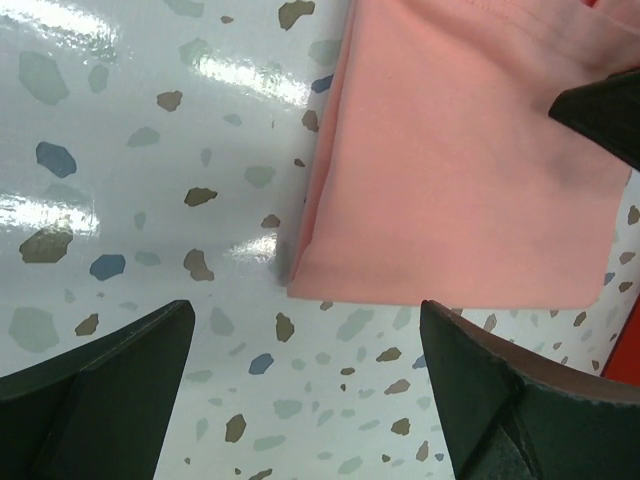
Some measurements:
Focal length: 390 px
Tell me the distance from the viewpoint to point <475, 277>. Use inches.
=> 9.7 inches.
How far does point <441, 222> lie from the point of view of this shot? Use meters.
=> 0.224 meters.
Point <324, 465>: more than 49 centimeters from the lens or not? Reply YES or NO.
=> NO.
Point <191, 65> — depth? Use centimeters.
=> 17.0 centimeters.
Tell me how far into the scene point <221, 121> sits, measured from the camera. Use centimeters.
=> 18.1 centimeters.
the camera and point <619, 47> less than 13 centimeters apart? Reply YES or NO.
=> NO.
